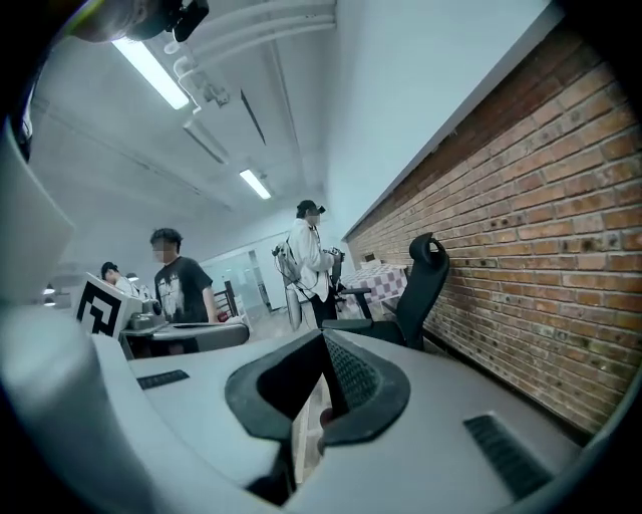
> How far from the camera would you say point (381, 144) is?
That's 0.89 m.
> how far away is point (277, 203) from the camera in this shot
4.08 m, roughly.
> I need to know: is point (224, 295) nearer the camera than point (359, 118) is? Return a boolean.
False
> Point (383, 130) or point (186, 246): which one is nearer the camera?
That would be point (383, 130).
> Give an estimate of the distance between point (359, 118) and point (277, 203).
3.52 m or so.
